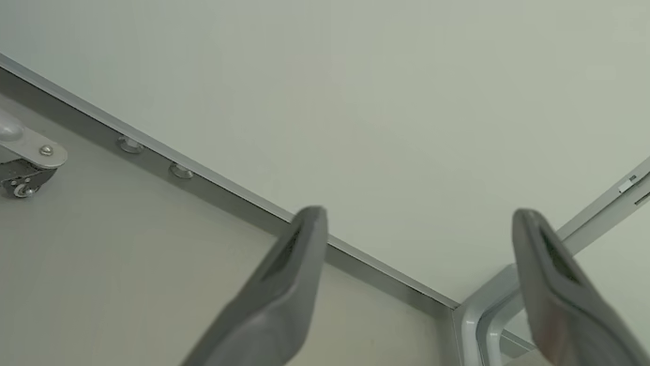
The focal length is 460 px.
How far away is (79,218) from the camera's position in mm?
683

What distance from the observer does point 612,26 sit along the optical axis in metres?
0.576

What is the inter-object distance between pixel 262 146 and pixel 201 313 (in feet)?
0.851

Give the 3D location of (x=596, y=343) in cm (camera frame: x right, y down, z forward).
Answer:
(4.2, 2.5, 6.5)

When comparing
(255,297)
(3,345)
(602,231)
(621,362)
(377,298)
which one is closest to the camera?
(621,362)

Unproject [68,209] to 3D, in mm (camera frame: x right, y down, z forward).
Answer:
(-344, 37, 684)

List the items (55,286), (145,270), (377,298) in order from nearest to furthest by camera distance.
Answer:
(55,286)
(145,270)
(377,298)

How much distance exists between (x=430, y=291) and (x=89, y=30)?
700mm

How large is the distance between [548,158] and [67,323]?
2.290ft

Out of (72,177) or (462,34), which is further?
(72,177)

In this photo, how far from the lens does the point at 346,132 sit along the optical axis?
0.710 metres

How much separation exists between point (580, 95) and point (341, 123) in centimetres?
35.9

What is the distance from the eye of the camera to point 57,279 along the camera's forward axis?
0.609 metres

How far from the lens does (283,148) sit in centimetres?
73.7

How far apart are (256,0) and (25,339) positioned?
1.555 feet

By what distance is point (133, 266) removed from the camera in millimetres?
677

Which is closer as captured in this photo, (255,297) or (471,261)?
(255,297)

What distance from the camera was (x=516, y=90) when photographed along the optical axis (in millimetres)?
642

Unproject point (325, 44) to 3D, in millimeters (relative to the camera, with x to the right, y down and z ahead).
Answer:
(3, -187, 638)

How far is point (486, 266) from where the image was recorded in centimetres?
84.3

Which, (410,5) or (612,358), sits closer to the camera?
(612,358)

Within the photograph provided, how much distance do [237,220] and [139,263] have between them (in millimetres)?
203

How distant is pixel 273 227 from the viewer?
0.886 metres
